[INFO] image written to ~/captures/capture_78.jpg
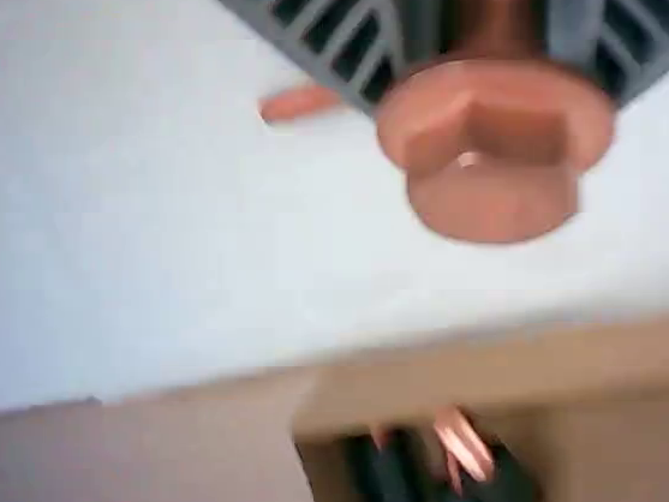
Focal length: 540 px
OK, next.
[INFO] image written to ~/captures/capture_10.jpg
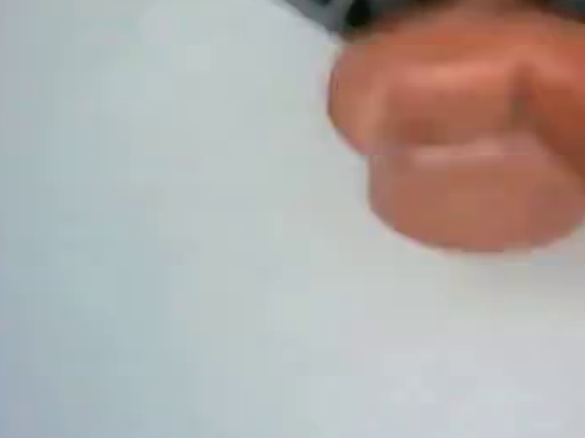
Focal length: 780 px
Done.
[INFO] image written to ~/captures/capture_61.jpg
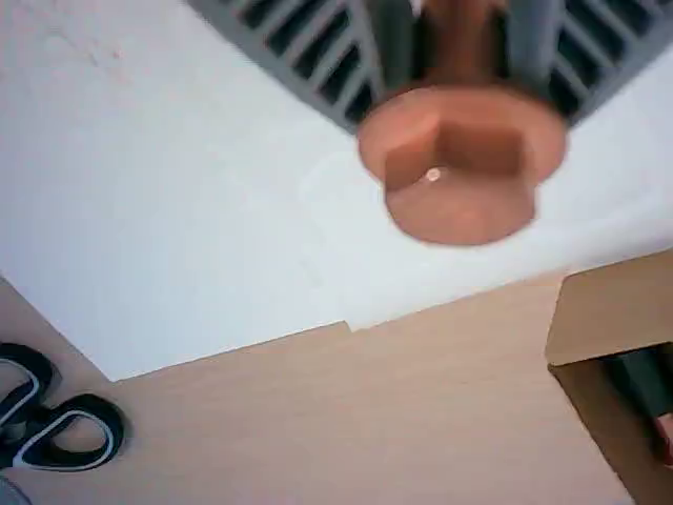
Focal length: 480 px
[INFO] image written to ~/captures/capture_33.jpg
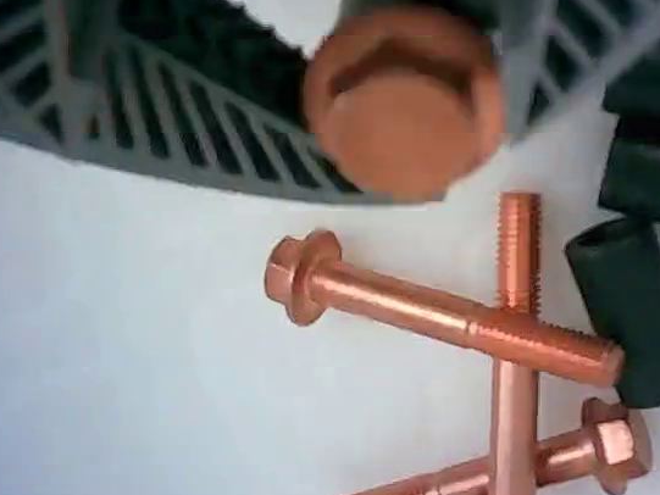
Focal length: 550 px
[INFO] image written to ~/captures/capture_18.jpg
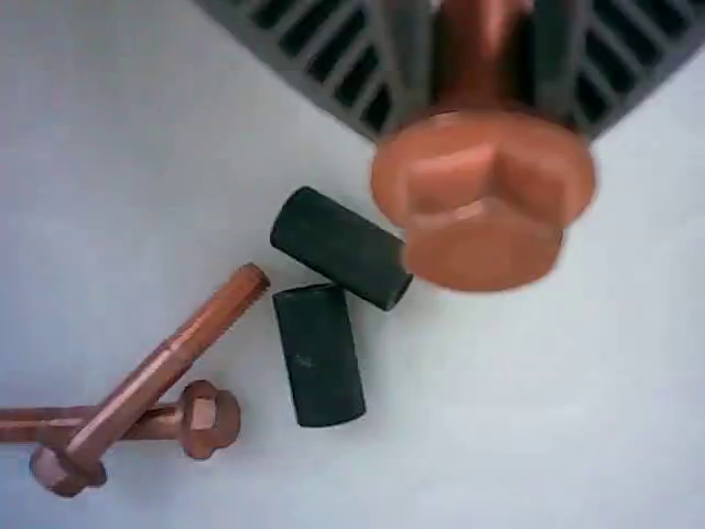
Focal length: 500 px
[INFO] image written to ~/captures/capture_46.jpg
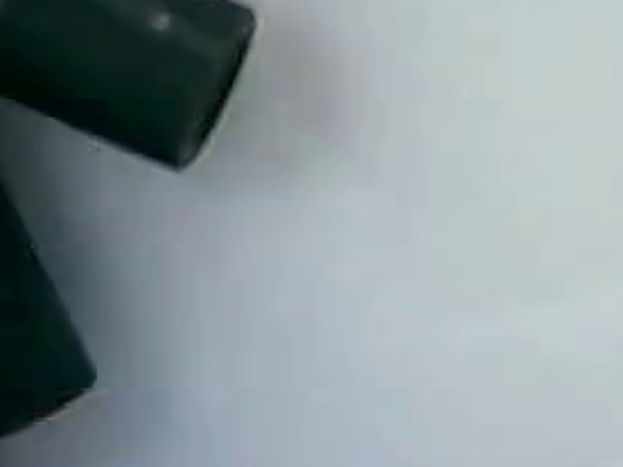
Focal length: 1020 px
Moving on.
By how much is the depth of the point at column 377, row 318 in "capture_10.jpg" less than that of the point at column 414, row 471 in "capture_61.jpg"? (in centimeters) 13.3 cm
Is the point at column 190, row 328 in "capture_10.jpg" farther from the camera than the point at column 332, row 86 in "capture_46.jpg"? no
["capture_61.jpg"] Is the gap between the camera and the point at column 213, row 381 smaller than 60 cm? yes
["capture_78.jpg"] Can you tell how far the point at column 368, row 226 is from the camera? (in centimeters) approx. 36.2 cm
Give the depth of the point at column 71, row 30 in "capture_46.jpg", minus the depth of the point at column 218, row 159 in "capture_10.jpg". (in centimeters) 5.5 cm
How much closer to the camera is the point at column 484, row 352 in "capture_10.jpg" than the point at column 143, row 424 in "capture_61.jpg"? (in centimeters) 10.7 cm
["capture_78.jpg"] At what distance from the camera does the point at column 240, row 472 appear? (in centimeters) approx. 31.2 cm
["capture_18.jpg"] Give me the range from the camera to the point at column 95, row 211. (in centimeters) approx. 24.3 cm
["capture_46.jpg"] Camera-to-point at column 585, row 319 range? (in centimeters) approx. 20.6 cm
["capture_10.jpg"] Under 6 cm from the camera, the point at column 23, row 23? no
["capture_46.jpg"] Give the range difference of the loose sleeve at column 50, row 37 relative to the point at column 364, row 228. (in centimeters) approx. -3.8 cm
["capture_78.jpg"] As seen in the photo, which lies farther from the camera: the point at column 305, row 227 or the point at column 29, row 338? the point at column 305, row 227
